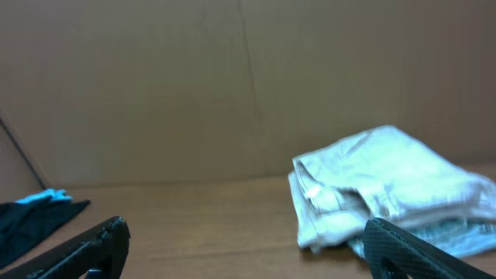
After a 170 mm push forward along its pointing axis, is the end effector still shy of the fabric near (x=359, y=177)? True or false? true
My fingers vs the fabric near (x=359, y=177): how far apart, left to right (millimetres)? Leave out the unit. Count right as positive. 195
